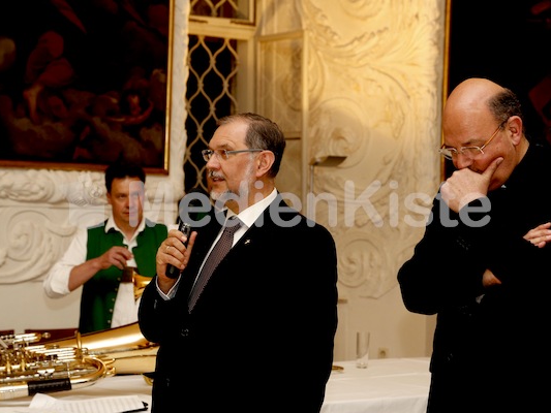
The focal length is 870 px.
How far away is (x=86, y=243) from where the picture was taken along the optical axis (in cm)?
522

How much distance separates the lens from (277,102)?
28.5 feet

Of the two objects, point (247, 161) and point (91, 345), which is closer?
point (247, 161)

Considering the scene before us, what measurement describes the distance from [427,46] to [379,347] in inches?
112

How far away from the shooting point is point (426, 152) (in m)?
8.03

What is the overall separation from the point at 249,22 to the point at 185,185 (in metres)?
1.82

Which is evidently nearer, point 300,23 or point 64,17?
point 64,17

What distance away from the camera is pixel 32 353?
3461 millimetres

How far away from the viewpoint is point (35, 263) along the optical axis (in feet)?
22.0

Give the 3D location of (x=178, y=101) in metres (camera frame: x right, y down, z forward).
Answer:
(-0.82, -0.89, 7.33)

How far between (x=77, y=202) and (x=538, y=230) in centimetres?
495

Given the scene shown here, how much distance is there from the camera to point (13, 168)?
664cm

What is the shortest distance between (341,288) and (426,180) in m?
1.35

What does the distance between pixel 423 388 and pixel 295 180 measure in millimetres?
4662

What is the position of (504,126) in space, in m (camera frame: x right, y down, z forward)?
(0.68, -0.24, 2.56)

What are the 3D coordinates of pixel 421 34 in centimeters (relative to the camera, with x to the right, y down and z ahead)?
(136, -160, 806)

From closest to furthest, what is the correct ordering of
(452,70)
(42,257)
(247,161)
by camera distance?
(247,161), (42,257), (452,70)

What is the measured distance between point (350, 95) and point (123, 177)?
3839 mm

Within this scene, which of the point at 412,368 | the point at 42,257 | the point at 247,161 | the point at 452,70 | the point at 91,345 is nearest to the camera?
the point at 247,161

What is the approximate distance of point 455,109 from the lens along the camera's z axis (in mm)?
2571

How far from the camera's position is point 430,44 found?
8.01 meters

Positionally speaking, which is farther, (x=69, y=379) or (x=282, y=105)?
(x=282, y=105)

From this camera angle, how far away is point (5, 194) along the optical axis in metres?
6.61
